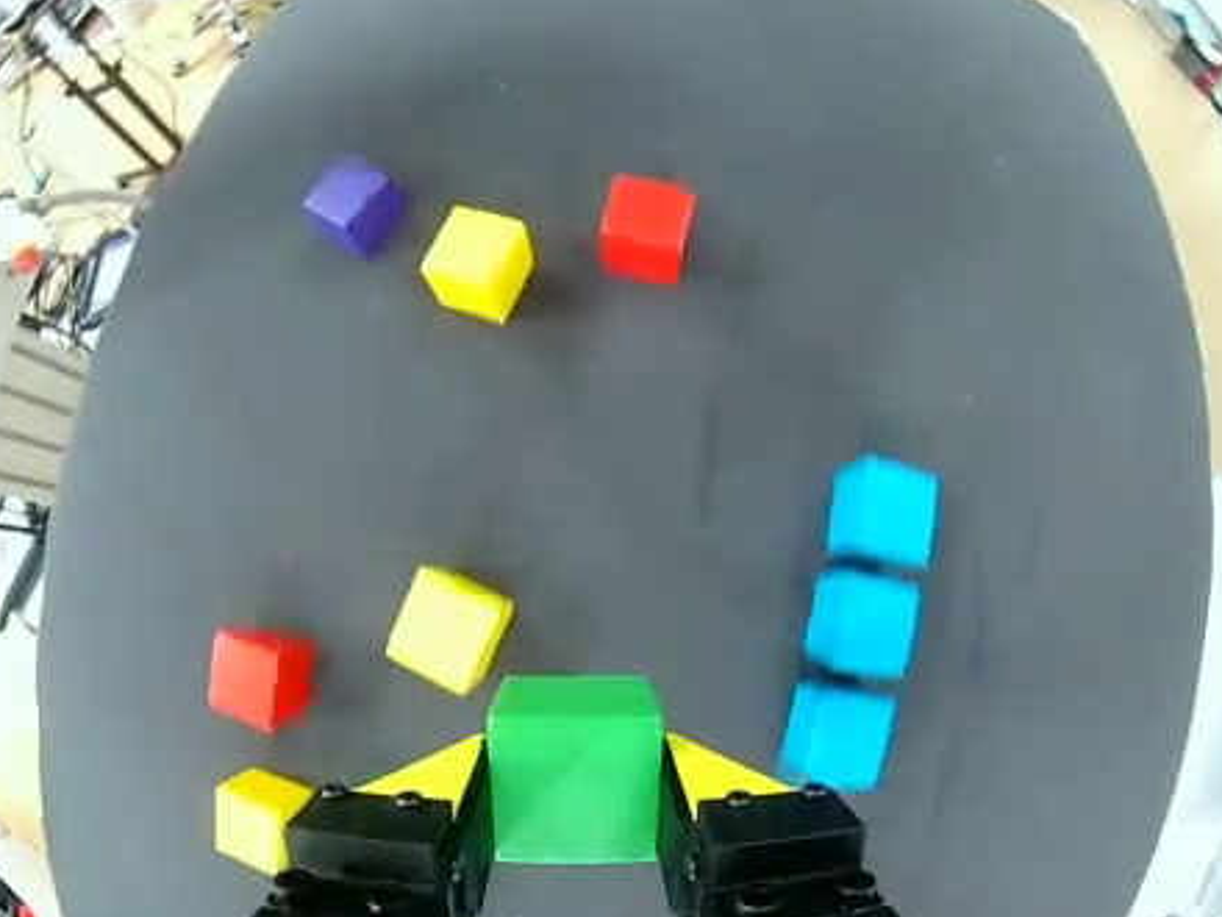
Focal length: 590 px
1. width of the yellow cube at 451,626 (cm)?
Maybe 3.3 cm.
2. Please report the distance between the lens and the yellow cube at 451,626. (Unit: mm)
About 182 mm.
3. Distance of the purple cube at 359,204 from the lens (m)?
Somewhere near 0.197 m.
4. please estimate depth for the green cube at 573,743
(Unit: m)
Close to 0.094 m.
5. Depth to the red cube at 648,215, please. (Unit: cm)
Around 19.5 cm.
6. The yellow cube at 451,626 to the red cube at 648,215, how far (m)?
It comes to 0.162 m.
